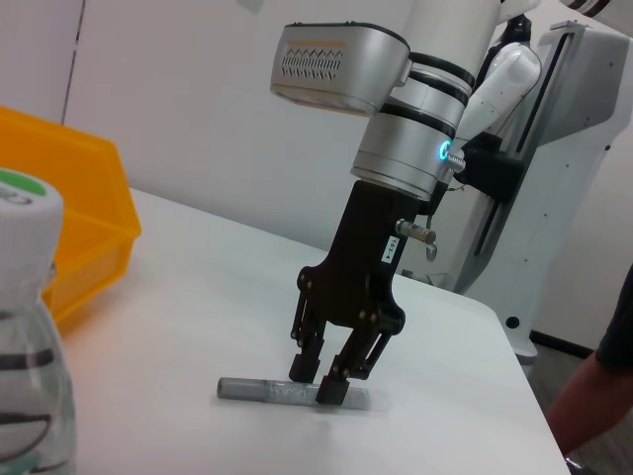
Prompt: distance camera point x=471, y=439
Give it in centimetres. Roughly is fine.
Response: 44

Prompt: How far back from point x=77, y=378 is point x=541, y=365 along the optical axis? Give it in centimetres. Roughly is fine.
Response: 239

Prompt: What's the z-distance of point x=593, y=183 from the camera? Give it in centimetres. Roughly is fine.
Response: 277

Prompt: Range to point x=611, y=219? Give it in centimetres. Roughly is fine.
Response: 280

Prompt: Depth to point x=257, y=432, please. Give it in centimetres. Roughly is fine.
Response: 38

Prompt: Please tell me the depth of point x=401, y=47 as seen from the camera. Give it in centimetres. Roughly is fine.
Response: 34

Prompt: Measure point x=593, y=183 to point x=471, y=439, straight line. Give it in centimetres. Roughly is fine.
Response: 264

